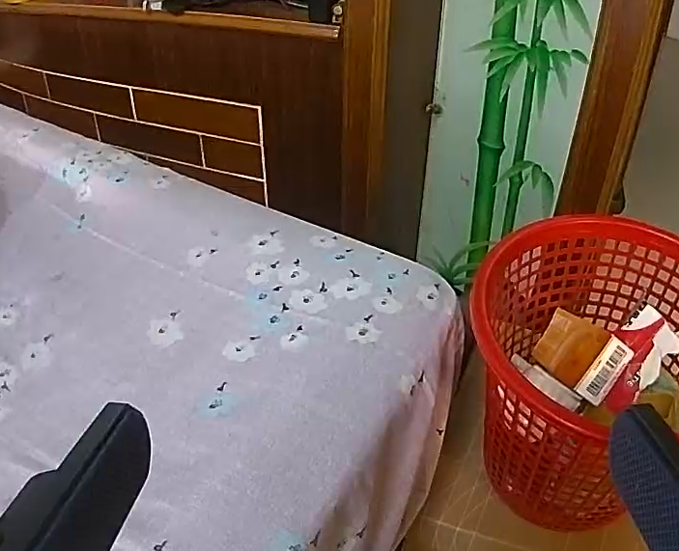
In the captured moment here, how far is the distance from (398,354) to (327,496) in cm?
10.8

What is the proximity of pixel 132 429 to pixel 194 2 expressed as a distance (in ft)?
2.151

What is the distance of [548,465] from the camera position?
35.7 cm

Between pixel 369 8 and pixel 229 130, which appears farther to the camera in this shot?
pixel 229 130

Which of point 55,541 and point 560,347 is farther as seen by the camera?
point 560,347

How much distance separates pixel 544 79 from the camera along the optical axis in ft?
2.110

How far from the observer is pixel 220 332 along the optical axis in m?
0.390

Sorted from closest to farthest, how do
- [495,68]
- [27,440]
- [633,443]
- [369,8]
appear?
[633,443]
[27,440]
[369,8]
[495,68]

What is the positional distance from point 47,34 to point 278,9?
418mm

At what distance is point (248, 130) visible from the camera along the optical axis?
2.389 feet

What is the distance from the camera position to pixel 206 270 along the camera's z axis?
43.3cm

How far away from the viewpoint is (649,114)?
2.441 m

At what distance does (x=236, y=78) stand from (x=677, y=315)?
0.546m

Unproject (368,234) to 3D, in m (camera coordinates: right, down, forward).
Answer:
(0.037, -0.053, 0.752)

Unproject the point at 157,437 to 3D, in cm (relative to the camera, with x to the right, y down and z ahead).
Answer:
(-10.7, 9.5, 32.8)

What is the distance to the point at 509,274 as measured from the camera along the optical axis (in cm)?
41.7

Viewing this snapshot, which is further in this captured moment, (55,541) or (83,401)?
(83,401)

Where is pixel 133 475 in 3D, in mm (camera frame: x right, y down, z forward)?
(-37, 36, 98)

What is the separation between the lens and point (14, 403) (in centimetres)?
34.1

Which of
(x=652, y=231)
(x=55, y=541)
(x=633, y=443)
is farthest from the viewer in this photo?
(x=652, y=231)

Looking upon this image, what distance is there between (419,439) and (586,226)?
21.0 cm

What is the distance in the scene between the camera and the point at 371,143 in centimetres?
65.8

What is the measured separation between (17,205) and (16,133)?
0.456ft
